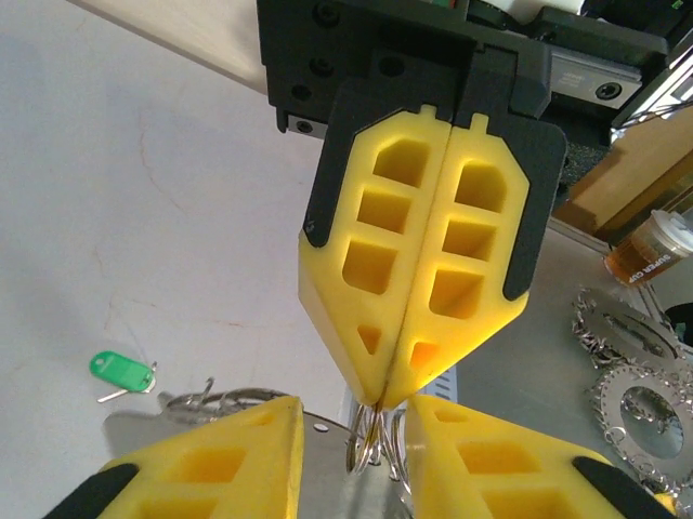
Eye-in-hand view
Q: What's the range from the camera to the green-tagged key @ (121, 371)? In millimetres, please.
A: About 336 millimetres.
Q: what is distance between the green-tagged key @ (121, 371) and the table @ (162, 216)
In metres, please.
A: About 0.18 metres.
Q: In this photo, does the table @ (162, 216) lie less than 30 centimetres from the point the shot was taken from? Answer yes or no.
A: No.
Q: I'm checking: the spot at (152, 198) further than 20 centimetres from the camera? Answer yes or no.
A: Yes.
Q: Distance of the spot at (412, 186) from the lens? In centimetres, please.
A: About 9 centimetres.
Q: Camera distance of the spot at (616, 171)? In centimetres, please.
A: About 93 centimetres.
